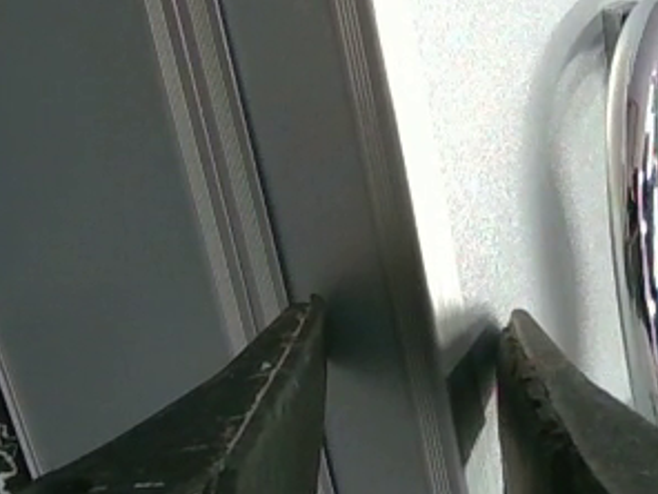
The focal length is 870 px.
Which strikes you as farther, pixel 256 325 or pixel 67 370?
pixel 67 370

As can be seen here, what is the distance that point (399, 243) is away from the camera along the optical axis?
129mm

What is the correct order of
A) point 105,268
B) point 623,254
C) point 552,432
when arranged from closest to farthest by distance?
point 552,432 → point 623,254 → point 105,268

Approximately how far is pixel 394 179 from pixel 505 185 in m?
0.028

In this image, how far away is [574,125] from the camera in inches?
6.33

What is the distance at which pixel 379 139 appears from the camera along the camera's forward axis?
124 mm

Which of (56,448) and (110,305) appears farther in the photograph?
(56,448)

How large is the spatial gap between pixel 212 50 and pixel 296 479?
69 mm

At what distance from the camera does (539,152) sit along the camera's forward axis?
0.152 meters

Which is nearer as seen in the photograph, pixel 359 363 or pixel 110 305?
pixel 359 363

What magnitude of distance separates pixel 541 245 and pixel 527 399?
5.6 cm

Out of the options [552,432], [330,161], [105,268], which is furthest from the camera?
[105,268]

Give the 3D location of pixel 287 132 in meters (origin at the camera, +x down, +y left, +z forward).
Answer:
(-0.018, 0.006, 0.136)

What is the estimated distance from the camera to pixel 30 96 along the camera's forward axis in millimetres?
186

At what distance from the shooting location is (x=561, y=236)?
0.158m

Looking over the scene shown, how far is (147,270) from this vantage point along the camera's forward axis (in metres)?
0.175

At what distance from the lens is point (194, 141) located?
152 millimetres

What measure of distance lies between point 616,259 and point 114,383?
0.371 feet

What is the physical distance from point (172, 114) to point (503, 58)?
5.8 centimetres

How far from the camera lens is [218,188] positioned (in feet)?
0.496

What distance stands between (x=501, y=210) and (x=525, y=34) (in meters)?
0.031

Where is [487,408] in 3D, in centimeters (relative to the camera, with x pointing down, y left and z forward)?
(2.7, -2.6, 14.3)

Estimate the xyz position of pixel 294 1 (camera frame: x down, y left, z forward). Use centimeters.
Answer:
(-3.5, 0.5, 12.6)
